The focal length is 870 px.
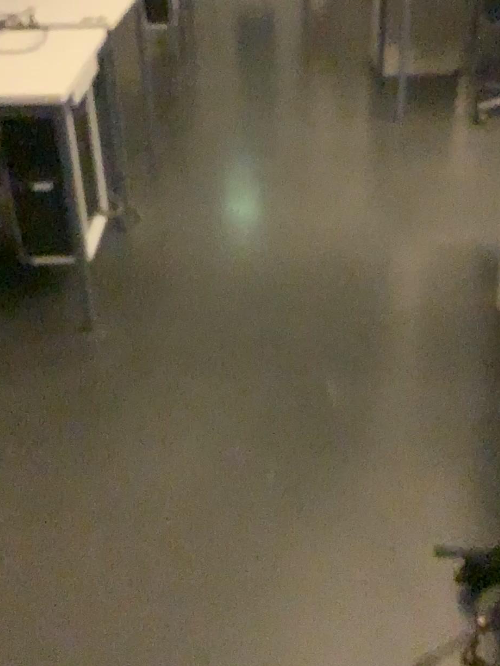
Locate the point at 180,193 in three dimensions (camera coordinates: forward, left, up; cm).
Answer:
(364, 29, 58)

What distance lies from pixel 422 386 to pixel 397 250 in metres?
0.85

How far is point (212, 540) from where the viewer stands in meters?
1.90

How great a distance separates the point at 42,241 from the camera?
2.70m

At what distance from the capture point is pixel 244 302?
2.83 metres

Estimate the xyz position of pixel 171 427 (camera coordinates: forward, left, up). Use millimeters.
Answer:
(2267, 201, -243)

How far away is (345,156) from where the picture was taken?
398 centimetres

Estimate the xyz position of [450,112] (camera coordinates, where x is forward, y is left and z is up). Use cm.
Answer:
(455, -106, 116)

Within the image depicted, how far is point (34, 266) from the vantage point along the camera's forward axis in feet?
9.78

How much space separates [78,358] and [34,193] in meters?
0.53

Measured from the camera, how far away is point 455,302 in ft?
9.09

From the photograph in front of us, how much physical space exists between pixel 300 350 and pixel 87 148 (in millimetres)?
1021

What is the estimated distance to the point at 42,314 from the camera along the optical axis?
279 centimetres

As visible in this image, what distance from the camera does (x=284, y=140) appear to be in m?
4.20

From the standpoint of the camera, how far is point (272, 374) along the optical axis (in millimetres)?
2467

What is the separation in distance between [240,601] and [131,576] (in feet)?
0.77

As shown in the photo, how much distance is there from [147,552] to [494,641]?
722mm

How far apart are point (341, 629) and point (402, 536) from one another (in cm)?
29
